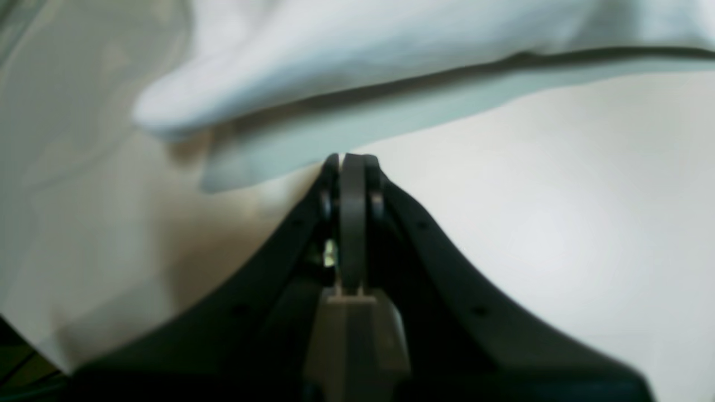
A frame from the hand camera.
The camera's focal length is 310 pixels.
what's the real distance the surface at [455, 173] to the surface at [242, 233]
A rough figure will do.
Approximately 10cm
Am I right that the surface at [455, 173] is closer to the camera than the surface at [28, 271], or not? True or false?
True
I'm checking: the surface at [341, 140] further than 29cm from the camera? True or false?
False
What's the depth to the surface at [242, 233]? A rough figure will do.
Approximately 14cm
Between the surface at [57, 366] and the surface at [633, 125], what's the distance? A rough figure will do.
Approximately 27cm
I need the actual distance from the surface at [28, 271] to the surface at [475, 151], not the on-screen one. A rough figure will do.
Approximately 22cm
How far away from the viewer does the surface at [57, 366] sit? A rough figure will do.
Approximately 14cm
